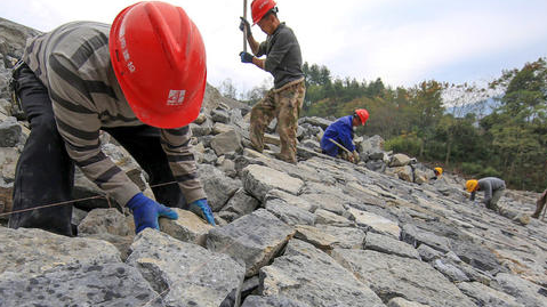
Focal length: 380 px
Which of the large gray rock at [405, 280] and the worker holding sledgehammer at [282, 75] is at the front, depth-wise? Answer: The large gray rock.
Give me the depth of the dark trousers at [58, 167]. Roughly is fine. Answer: Around 149 centimeters.
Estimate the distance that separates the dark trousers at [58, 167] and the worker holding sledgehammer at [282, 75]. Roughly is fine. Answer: Around 219 centimeters.
